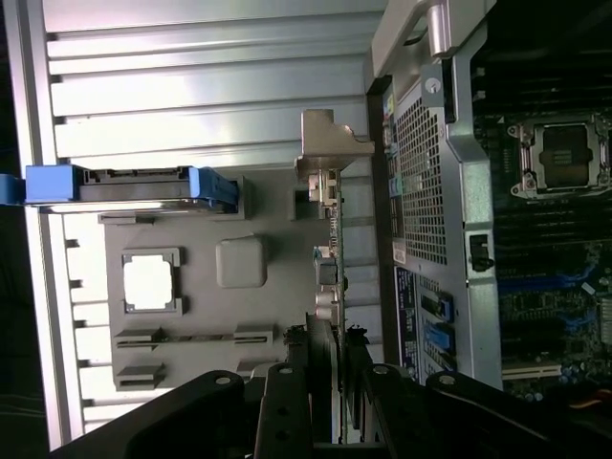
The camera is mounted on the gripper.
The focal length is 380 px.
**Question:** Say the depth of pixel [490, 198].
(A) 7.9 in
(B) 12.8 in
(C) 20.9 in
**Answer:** A

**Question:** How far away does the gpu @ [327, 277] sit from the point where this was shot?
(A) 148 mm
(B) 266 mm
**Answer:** A

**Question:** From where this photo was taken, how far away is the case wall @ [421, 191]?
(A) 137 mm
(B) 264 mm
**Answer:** B

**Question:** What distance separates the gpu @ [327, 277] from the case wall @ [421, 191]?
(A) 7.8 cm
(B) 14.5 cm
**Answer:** B

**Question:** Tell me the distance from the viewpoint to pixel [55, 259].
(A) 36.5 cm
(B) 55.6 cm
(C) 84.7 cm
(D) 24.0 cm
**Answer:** A

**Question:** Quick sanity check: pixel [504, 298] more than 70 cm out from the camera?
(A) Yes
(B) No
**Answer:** B

